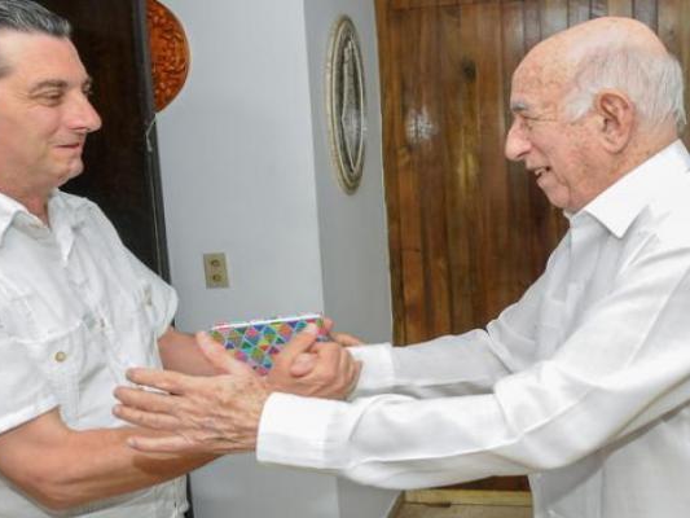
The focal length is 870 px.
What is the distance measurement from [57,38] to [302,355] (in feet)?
2.14

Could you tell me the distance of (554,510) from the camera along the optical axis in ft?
4.70

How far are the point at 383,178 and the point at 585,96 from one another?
2.29 metres

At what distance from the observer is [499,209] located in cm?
343

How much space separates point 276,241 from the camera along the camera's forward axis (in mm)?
2640

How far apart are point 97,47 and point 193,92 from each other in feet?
1.27

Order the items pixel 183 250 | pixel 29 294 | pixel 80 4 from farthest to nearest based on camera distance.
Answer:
pixel 183 250
pixel 80 4
pixel 29 294

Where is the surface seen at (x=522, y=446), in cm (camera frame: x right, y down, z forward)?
(23, 24, 111)

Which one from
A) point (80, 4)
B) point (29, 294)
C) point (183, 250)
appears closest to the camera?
point (29, 294)

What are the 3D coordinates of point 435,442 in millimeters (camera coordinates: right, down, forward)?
(118, 239, 1138)

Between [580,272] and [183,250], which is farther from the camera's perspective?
[183,250]

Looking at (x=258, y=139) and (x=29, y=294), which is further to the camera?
(x=258, y=139)

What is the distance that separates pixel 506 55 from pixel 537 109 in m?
2.13

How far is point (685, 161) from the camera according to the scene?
125 centimetres

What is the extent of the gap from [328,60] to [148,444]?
174cm

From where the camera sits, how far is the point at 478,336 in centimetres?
177

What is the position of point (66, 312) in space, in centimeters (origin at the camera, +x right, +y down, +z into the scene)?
(-45, 9, 141)

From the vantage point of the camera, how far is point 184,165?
104 inches

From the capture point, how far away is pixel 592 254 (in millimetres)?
1381

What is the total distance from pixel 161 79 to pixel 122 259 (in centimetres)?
108

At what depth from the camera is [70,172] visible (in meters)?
1.48

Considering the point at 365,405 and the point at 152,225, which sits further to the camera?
the point at 152,225

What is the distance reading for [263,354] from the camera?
167 cm
